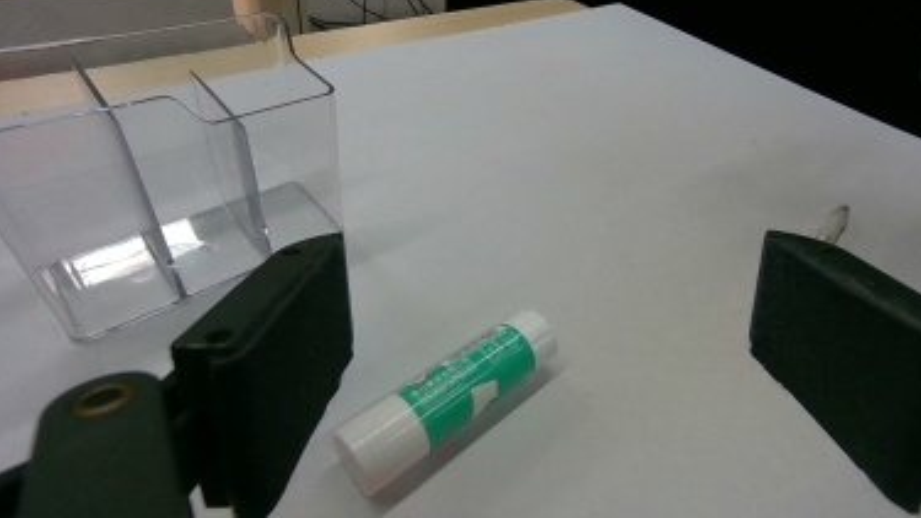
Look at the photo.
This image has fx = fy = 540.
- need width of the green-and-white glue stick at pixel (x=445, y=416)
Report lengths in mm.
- About 26 millimeters, judging by the image.
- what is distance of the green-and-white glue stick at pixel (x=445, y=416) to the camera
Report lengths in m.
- Maybe 0.198 meters.
